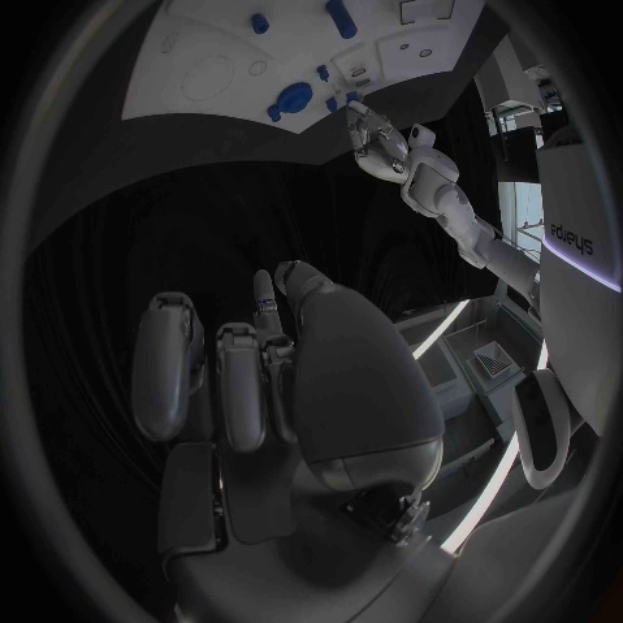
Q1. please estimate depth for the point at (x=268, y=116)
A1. 0.22 metres.

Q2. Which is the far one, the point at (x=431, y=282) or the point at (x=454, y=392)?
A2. The point at (x=454, y=392).

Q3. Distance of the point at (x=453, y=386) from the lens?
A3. 1.79 metres.

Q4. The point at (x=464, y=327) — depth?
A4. 2.66 metres.

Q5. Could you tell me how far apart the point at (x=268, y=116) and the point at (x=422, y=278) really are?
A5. 1.45 metres.

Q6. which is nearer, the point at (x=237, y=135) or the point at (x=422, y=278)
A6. The point at (x=237, y=135).

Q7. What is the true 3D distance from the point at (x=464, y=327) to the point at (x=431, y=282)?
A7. 2.42 metres.

